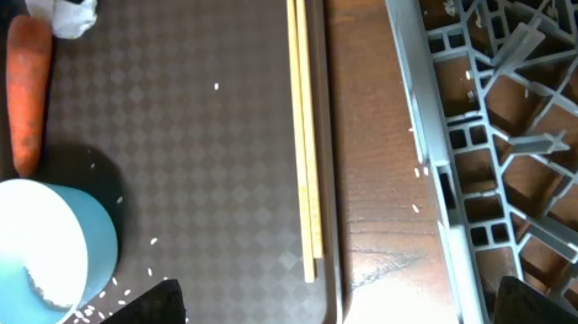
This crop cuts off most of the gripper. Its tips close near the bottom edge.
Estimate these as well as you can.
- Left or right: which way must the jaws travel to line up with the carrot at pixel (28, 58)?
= left
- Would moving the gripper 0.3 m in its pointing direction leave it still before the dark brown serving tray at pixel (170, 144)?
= No
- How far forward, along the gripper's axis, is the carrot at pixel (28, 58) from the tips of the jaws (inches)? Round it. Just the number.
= 10
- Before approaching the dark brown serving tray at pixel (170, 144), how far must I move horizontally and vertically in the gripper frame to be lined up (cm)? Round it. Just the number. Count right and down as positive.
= -14, 5
